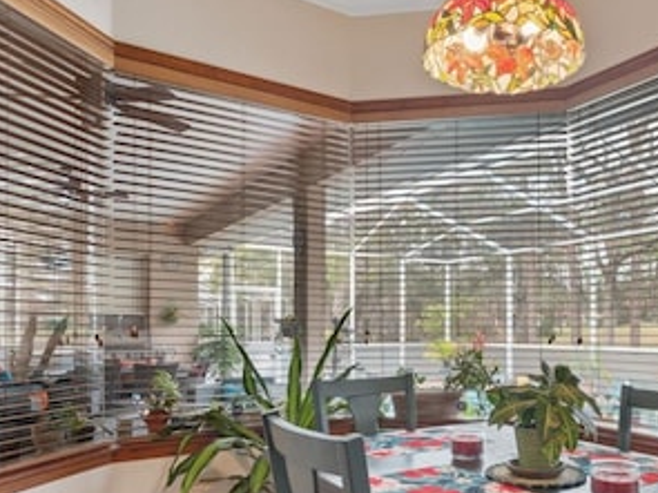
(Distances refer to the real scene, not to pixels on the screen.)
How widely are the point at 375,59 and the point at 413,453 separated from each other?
231cm

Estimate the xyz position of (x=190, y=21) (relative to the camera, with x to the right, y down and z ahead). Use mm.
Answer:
(-595, -1008, 3239)

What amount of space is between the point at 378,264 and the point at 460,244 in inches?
17.8

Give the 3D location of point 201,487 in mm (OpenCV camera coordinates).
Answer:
(-574, 1124, 2981)

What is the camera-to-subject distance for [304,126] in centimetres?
347

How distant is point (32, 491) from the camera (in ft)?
8.11

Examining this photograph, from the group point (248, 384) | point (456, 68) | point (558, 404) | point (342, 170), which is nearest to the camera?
point (558, 404)

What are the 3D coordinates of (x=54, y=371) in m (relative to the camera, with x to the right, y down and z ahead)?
(-1.04, 0.50, 2.66)

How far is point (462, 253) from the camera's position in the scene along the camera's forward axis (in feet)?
10.8

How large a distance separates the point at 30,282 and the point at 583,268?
238cm

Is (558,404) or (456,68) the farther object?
(456,68)

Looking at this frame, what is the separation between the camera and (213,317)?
314 centimetres

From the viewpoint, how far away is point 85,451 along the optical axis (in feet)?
8.91

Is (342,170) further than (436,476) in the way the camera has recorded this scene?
Yes

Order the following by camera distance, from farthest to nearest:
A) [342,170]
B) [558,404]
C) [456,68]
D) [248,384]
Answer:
1. [342,170]
2. [248,384]
3. [456,68]
4. [558,404]

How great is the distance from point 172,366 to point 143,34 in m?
1.48

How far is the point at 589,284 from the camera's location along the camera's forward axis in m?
2.96

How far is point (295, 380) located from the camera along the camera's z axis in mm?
2800

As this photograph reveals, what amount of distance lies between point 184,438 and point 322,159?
155cm

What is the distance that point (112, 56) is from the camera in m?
3.05

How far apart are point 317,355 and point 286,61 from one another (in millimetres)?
1493

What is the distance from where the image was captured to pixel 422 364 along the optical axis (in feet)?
10.9
